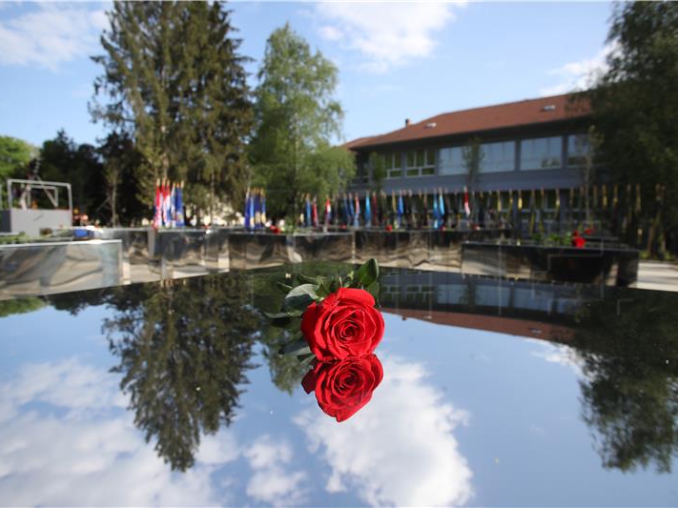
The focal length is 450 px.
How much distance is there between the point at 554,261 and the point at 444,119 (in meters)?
32.0

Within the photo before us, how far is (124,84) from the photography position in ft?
87.3

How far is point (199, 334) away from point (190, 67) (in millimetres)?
30124

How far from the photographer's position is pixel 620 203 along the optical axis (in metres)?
23.2

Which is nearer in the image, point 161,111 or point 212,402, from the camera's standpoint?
point 212,402

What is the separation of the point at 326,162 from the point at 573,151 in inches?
620

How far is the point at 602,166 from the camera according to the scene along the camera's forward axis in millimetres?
24994

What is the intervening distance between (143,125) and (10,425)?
2887cm

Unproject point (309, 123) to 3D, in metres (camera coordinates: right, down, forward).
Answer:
(-2.10, -9.25, 31.48)

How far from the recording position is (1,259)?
4.53 m

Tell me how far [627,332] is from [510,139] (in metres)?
31.3

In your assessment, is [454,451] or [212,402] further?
[212,402]

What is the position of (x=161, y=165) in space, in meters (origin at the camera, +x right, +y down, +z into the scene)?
(-11.01, -5.50, 27.42)

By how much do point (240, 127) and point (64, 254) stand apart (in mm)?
27864

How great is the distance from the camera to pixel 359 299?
1.17m

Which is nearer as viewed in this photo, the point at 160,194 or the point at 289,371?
the point at 289,371

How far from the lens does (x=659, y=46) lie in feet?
61.0

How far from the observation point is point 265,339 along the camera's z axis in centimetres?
176

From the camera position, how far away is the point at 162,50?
27.8m

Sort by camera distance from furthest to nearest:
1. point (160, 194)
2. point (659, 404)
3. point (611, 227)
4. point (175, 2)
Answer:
point (175, 2), point (611, 227), point (160, 194), point (659, 404)

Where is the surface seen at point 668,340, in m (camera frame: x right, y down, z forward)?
(1.29, 0.34, 1.77)

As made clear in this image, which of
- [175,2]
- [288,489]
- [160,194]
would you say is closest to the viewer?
[288,489]

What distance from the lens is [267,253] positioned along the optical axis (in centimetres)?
1042
